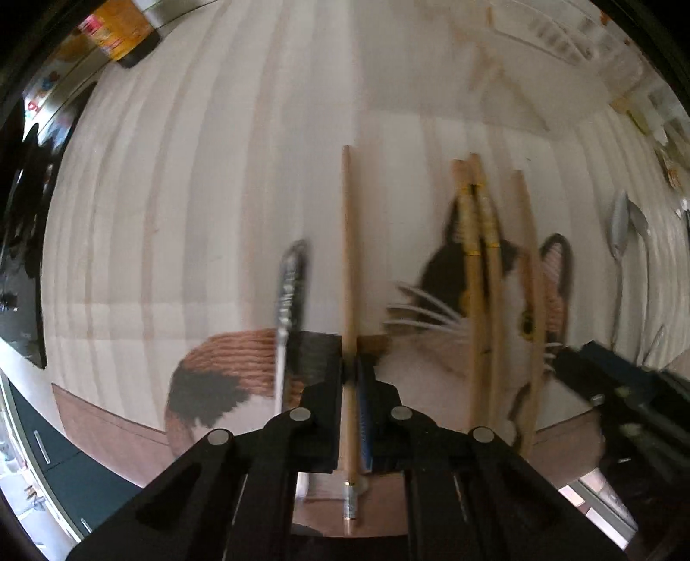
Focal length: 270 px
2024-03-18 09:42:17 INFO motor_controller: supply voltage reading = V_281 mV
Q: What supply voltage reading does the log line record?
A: V_281 mV
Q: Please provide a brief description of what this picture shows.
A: A black gripper is positioned over a striped tablecloth decorated with a cat, on which thin wooden sticks and metal utensils are lying.
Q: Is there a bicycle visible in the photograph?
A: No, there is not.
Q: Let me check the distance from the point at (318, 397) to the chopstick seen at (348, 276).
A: approximately 6.1 centimeters
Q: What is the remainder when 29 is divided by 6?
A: The remainder is 5.
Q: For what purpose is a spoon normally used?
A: A spoon is normally used for eating, stirring or serving food.
